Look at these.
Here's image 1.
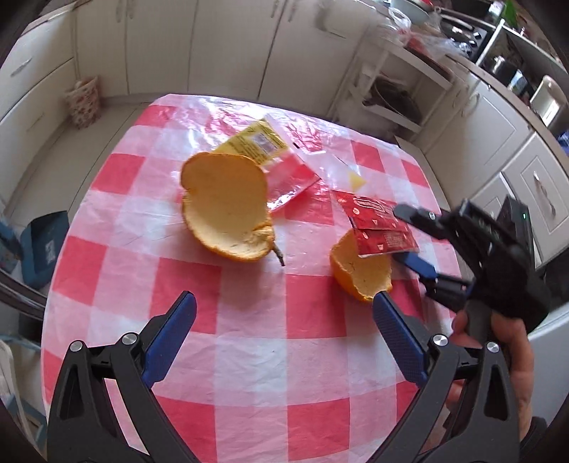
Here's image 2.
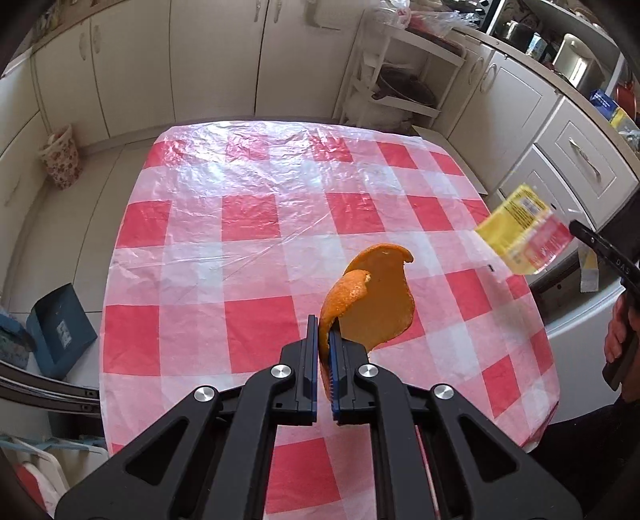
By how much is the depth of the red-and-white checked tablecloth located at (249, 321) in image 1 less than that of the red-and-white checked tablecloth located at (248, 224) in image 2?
6.4 centimeters

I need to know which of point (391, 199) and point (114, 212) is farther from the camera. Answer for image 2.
point (114, 212)

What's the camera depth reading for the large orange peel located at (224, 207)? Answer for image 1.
18.1 centimeters

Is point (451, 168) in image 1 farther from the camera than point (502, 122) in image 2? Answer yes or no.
yes

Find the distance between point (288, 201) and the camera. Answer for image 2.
25.0 centimeters

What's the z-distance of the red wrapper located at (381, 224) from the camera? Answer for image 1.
20.0 centimeters

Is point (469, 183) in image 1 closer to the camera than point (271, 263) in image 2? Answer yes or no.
no

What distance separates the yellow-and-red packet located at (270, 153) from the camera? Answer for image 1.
22.9 centimeters

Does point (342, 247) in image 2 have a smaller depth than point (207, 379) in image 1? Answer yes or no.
no

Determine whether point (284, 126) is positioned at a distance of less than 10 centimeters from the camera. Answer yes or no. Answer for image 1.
no

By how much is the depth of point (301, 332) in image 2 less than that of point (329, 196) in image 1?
6.9 centimeters

